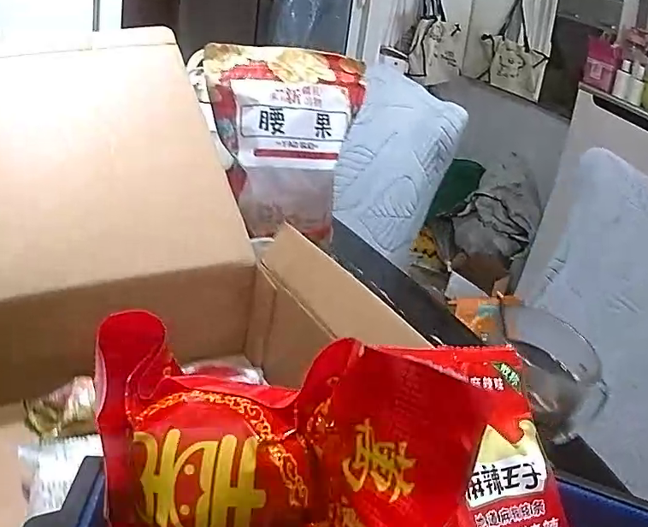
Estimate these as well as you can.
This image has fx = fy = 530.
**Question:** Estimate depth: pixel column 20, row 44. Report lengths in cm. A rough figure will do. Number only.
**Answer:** 38

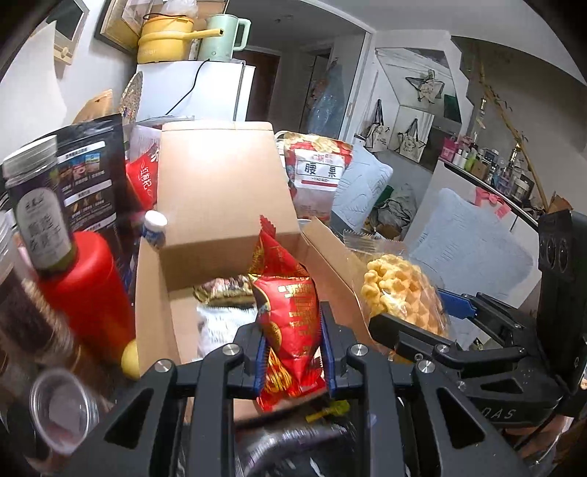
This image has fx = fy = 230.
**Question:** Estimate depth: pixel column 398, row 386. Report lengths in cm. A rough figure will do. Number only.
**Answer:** 6

